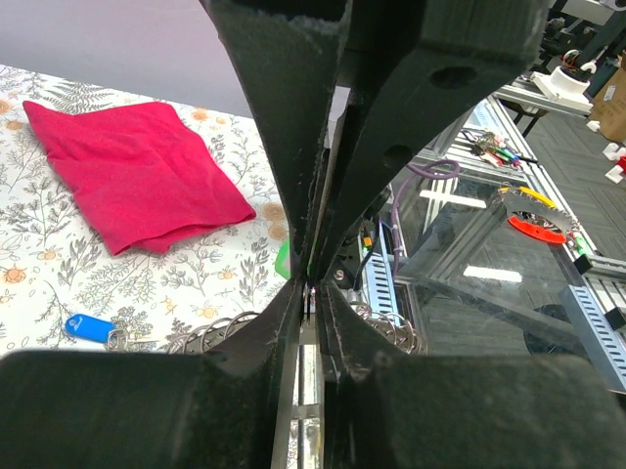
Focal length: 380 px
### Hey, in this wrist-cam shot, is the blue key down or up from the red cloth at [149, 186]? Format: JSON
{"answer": "down"}

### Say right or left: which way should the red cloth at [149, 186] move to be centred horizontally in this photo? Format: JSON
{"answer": "right"}

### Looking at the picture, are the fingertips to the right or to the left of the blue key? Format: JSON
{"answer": "right"}

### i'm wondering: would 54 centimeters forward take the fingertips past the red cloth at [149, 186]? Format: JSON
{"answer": true}

